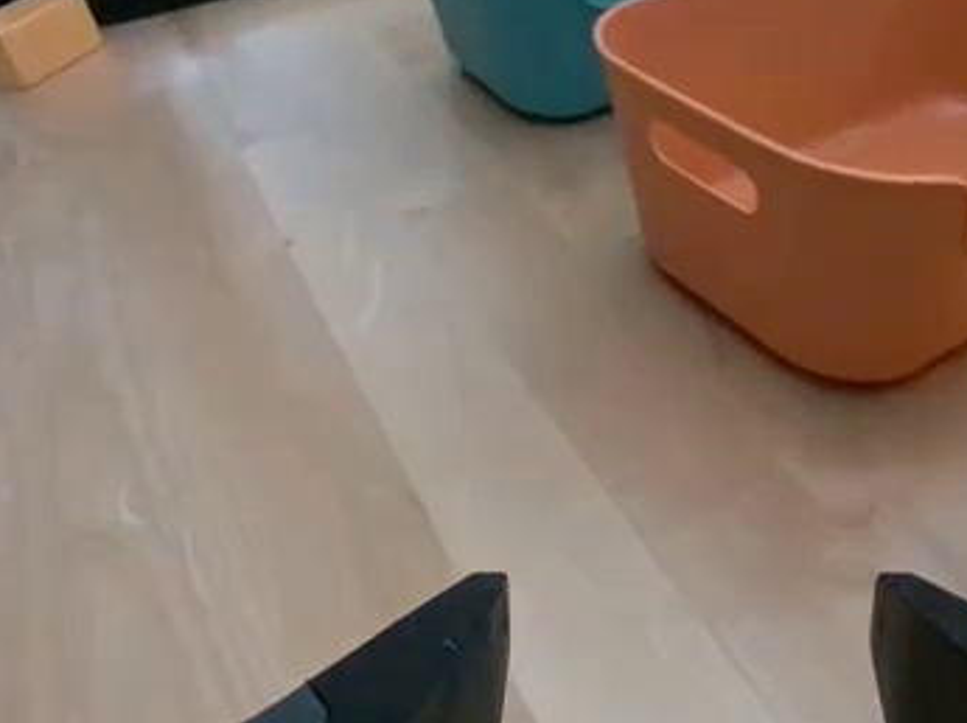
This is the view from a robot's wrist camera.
Prompt: Please report the distance between the fingertips and the orange bin at (920,124). (in millimeters) Leave out the unit.
Response: 333

